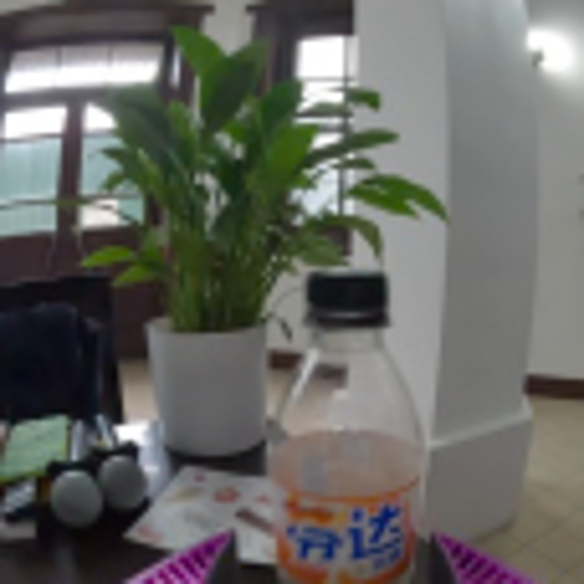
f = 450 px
Input: Please report the distance between the lens and the spot at 12,186. (Unit: meters)
Output: Roughly 3.26 metres
Input: what depth is the door @ 74,140 at
(Unit: meters)
Output: Roughly 3.42 metres
Input: I need to know which of the spot at 7,330 and the spot at 115,473 is farther from the camera.
Output: The spot at 7,330
Input: Report the depth difference of the spot at 345,48 with respect to the spot at 84,366. (Unit: meters)
Output: Roughly 2.43 metres
